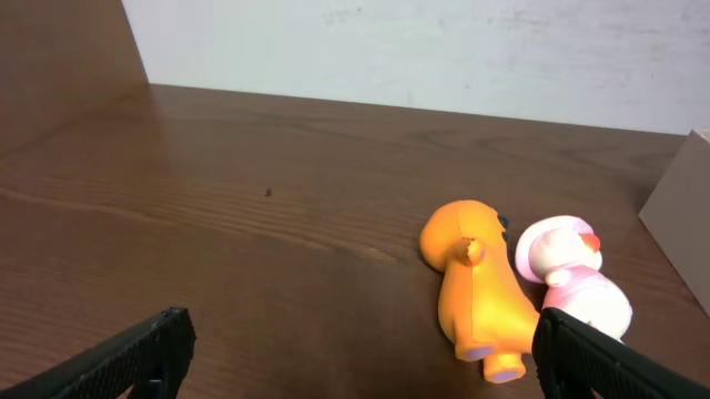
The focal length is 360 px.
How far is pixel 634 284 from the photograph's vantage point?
12.15 inches

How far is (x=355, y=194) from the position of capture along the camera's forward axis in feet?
1.336

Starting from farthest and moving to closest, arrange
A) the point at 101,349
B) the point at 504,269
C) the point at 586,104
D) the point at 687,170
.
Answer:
1. the point at 586,104
2. the point at 687,170
3. the point at 504,269
4. the point at 101,349

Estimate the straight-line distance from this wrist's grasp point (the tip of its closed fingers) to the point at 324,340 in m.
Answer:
0.182

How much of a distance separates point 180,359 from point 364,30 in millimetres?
550

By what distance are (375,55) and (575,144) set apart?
324 millimetres

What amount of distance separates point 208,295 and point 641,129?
2.095 feet

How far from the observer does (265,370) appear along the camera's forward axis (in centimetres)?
24.3

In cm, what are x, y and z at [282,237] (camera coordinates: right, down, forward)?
(-7.3, 3.6, 34.8)

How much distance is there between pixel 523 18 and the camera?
0.495 metres

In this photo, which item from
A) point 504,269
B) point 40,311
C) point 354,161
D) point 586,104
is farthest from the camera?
point 586,104

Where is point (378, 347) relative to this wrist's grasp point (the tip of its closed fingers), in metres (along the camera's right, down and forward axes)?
(0.016, 0.072, 0.164)

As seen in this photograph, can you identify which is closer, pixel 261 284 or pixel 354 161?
pixel 261 284

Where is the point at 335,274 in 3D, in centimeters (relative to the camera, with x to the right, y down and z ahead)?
(-2.0, 6.4, 31.3)

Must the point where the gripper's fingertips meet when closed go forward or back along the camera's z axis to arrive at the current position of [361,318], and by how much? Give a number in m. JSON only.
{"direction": "forward", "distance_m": 0.182}

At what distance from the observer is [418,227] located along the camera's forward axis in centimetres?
36.3

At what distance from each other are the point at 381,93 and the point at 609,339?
567 millimetres

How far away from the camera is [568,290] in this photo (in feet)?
0.815

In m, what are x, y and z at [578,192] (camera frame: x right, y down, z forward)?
(0.258, -0.009, 0.419)

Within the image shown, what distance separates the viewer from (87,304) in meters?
0.283

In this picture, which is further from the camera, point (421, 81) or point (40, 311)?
point (421, 81)

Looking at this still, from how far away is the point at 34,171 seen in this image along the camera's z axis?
434mm

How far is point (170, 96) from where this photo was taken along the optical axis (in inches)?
24.89

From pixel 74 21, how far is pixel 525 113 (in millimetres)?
703

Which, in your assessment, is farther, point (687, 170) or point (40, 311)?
point (687, 170)

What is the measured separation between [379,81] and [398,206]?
28.3 cm

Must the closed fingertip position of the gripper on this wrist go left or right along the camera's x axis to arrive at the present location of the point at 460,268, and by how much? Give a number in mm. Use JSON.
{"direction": "right", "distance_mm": 73}
